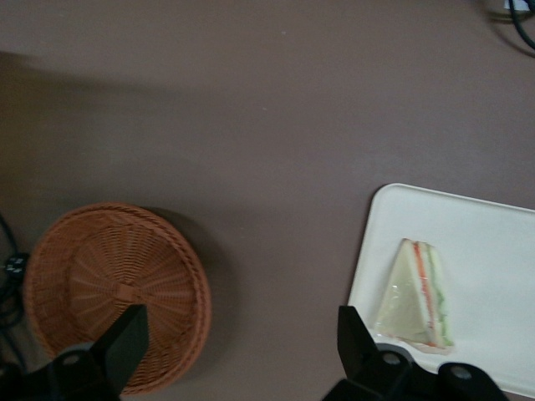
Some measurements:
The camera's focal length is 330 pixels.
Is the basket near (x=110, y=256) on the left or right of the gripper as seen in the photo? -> left
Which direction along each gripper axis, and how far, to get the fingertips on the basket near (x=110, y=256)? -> left: 23.6 cm; down: 8.6 cm; forward: 33.6 cm
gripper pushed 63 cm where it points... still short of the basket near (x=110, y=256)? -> nope
